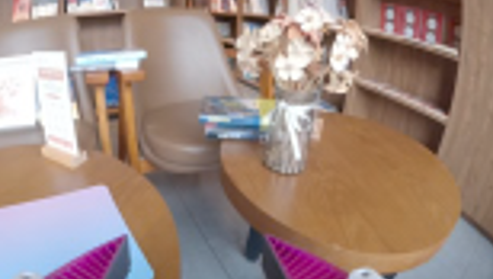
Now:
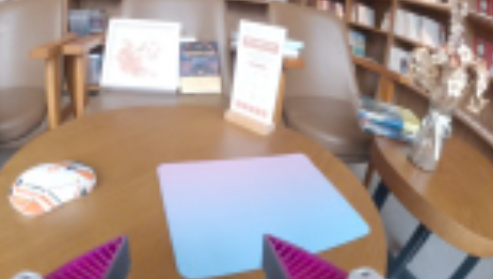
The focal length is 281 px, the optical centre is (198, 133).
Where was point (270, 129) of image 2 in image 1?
[79, 161]
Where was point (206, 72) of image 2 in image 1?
hidden
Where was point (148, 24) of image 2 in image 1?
[5, 60]
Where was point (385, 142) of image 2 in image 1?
[236, 146]
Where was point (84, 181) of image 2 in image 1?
out of view
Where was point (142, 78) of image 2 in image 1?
[4, 117]
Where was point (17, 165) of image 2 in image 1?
out of view
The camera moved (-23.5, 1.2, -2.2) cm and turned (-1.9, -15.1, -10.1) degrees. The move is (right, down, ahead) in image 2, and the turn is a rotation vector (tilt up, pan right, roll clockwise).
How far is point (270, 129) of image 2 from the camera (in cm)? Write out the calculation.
Same point in image 1: (79, 161)
Lens distortion: too large to triangulate
Depth ≈ 56.7 cm
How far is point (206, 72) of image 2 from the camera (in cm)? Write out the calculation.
Same point in image 1: hidden, so can't triangulate
Depth ≈ 103.4 cm
